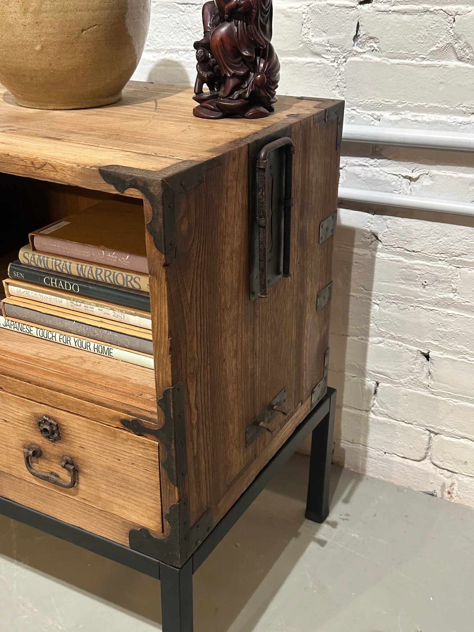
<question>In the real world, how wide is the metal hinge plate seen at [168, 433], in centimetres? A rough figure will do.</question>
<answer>To grasp the metal hinge plate seen at [168, 433], the gripper must open about 8 cm.</answer>
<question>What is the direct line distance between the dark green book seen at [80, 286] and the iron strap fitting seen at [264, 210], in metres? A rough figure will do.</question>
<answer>The distance of the dark green book seen at [80, 286] from the iron strap fitting seen at [264, 210] is about 0.33 m.</answer>
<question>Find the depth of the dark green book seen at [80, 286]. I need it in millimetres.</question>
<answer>The z-distance from the camera to the dark green book seen at [80, 286] is 1555 mm.</answer>
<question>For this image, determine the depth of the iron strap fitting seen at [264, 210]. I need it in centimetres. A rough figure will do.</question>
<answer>The range from the camera to the iron strap fitting seen at [264, 210] is 141 cm.</answer>
